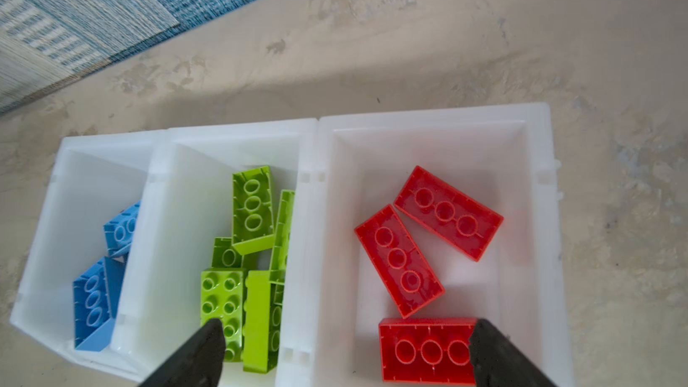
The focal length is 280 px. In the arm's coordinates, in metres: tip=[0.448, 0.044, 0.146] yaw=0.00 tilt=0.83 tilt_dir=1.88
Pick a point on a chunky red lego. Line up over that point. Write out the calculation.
Chunky red lego: at (412, 284)
Spot straight below the gripper: (398, 308)
Error right in the image: about 0.013 m
Error up in the image: about 0.016 m
Image right, in the arm's axes = (cos(yaw), sin(yaw)) = (cos(0.00), sin(0.00)) = (1.000, 0.000)
Image up, in the arm's axes = (-sin(yaw), cos(yaw)) = (0.000, 1.000)
Move = error right * image right + error up * image up = 0.013 * (1.000, 0.000) + 0.016 * (0.000, 1.000) = (0.013, 0.016) m
Target = tip + move = (0.448, 0.044) + (0.013, 0.016) = (0.461, 0.060) m
Length of the move = sqrt(0.013^2 + 0.016^2) = 0.021 m
Lined up to begin with (within 0.02 m)? 0.021 >= 0.02, so no
